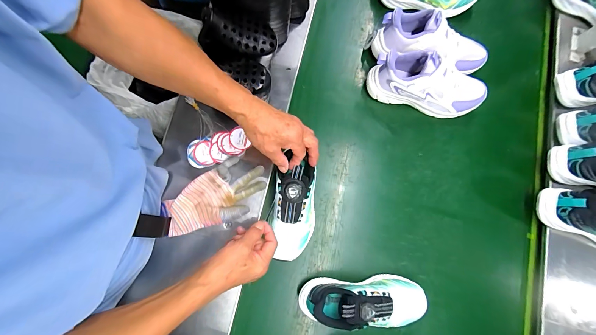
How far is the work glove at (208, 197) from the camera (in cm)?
52.2
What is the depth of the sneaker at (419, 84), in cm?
56.9
